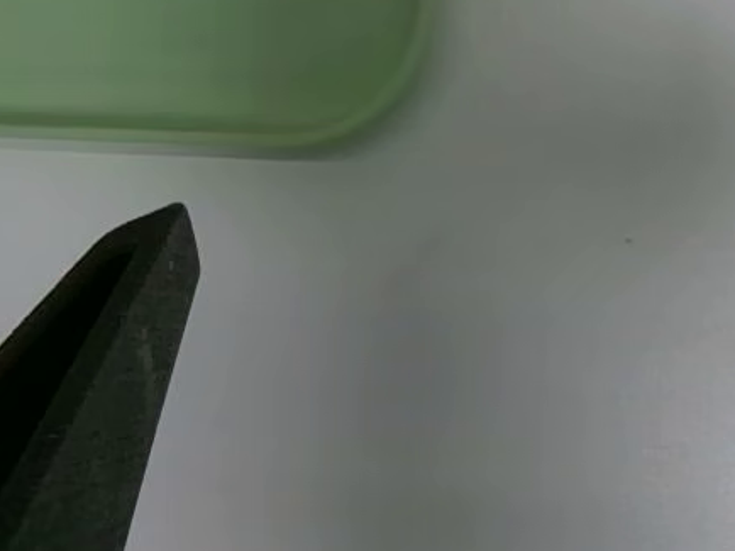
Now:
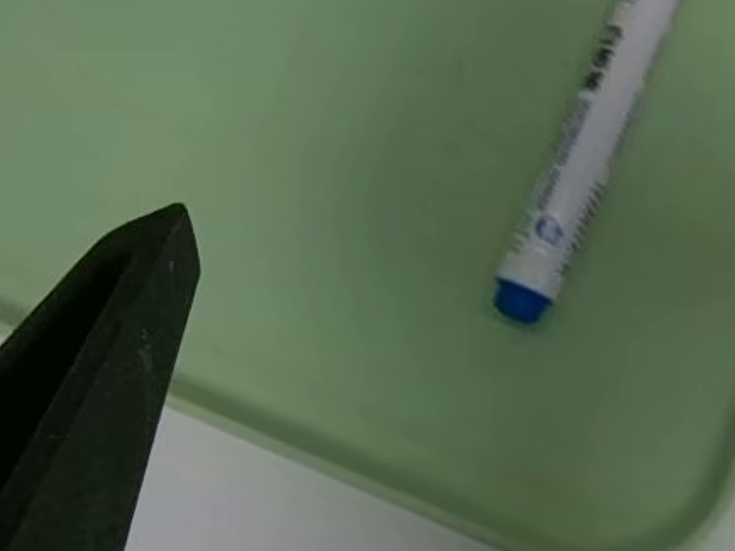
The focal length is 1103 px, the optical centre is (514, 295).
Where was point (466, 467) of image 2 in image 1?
[175, 88]
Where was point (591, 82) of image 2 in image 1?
out of view
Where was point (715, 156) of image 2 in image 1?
out of view
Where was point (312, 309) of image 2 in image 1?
out of view
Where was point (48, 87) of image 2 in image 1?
out of view
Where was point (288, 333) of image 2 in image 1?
out of view
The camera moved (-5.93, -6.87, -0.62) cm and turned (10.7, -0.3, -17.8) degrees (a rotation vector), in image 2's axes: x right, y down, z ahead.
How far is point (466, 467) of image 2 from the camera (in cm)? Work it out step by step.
Match in image 1: (175, 88)
Lens distortion: small
With the camera's turn undone = (175, 88) rotated by (-10.7, 0.3, 17.8) degrees = (236, 203)
Shift in y = 203 − 467 = -264 px
Pixels from centre = 203 − 295 = -92 px
Depth = (focal length × move down − pixels from centre × move ahead) ÷ shift = (1103 × (-6.87) − (-92) × (-0.62)) ÷ (-264) = (-7577.61 − 57.04) ÷ (-264) = -7634.65 ÷ (-264) = 28.9 cm
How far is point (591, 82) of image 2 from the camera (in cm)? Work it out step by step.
Match in image 1: out of view, so can't triangulate
Depth by eye ≈ 28.3 cm
